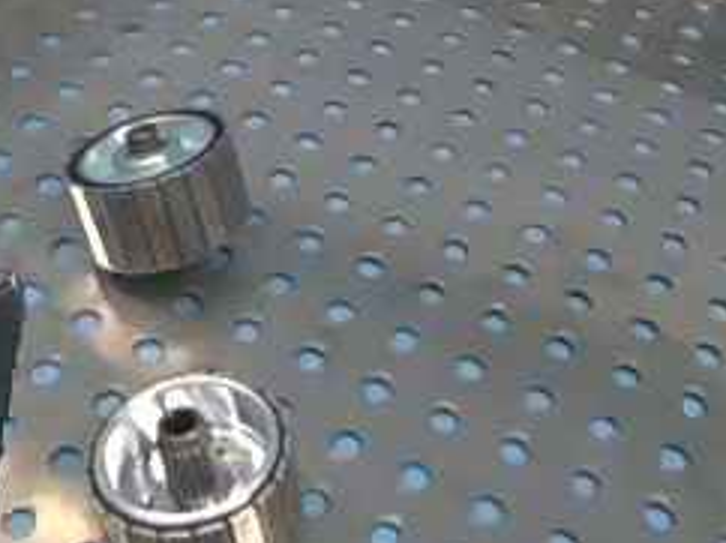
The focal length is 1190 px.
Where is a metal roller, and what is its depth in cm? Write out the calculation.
Pixel: (157, 184)
Endpoints: (83, 218), (239, 166)
Size in the image = √((239 - 83)² + (218 - 166)²) = 164 px
True size ≈ 3.5 cm
Depth = focal length · true size / size in the image = 1190 · 3.5 / 164 = 25.4 cm
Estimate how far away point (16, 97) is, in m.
0.30
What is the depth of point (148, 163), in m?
0.25
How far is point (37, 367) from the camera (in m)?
0.25
